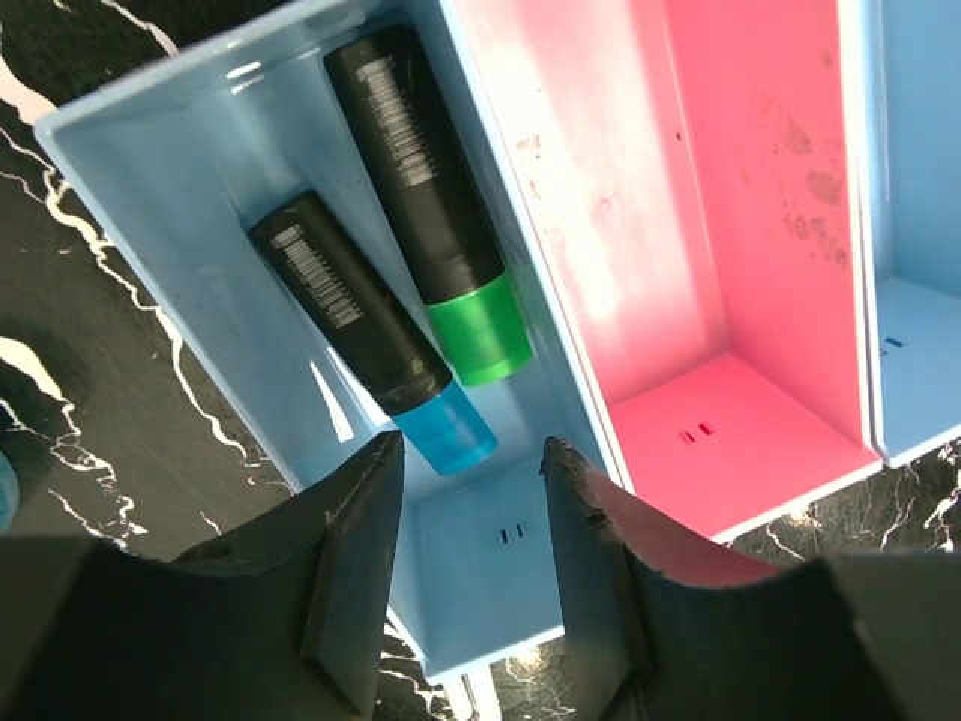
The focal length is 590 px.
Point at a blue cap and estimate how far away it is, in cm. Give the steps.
Position in the image: (445, 427)
Edges: (420, 449), (477, 412)
Apparent span = √((477 - 420)² + (449 - 412)²) = 68 px
Real span ≈ 2.3 cm
Depth = focal length · real span / apparent span = 590 · 2.3 / 68 = 20.0 cm
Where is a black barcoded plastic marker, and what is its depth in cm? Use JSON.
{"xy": [382, 75], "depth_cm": 14.5}
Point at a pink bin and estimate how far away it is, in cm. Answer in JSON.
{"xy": [671, 128], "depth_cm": 18.7}
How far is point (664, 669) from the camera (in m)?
0.06
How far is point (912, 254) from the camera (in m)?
0.22
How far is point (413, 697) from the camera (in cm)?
28.9
